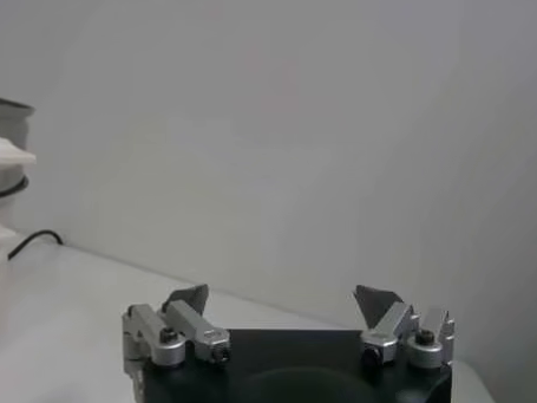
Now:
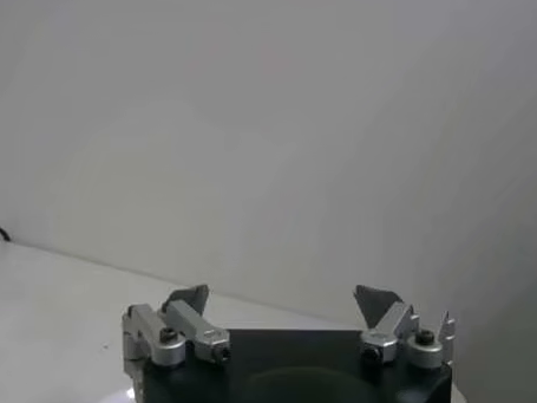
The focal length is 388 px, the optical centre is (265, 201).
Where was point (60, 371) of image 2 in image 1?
[116, 373]
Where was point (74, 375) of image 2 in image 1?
[129, 377]
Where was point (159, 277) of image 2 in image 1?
[201, 282]
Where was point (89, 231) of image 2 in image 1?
[134, 237]
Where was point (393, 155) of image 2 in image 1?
[434, 166]
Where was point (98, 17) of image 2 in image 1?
[145, 33]
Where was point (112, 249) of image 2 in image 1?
[156, 255]
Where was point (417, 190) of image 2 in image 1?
[458, 202]
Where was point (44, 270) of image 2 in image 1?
[94, 274]
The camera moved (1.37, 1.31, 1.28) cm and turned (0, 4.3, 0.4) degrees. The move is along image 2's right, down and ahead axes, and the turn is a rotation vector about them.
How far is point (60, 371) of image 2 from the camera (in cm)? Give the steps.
In image 1: (116, 373)
Lens distortion: small
Without the rotation = (116, 373) rotated by (0, -4.3, -0.4) degrees = (83, 380)
Shift in x = 83 - 60 = 23 px
Pixels from centre = 83 - 265 = -182 px
Depth = (focal length * move right - pixels from centre * move ahead) / shift = (388 * 1.37 - (-182) * 1.28) / 23 = (531.56 - (-232.96)) / 23 = 764.52 / 23 = 33.2 cm
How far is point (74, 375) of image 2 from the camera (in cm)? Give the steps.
In image 1: (129, 377)
Lens distortion: small
Without the rotation = (129, 377) rotated by (0, -4.3, -0.4) degrees = (97, 383)
Shift in x = 97 - 74 = 23 px
Pixels from centre = 97 - 265 = -168 px
Depth = (focal length * move right - pixels from centre * move ahead) / shift = (388 * 1.37 - (-168) * 1.28) / 23 = (531.56 - (-215.04)) / 23 = 746.6 / 23 = 32.5 cm
